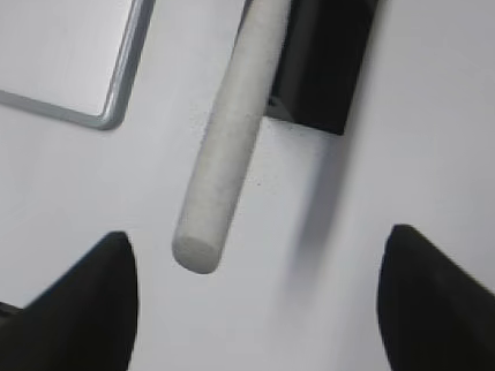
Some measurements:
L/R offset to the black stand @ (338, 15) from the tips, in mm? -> 52 mm right
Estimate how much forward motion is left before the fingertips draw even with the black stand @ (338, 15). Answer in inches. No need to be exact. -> 10 in
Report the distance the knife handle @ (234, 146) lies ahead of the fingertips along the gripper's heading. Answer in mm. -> 84 mm
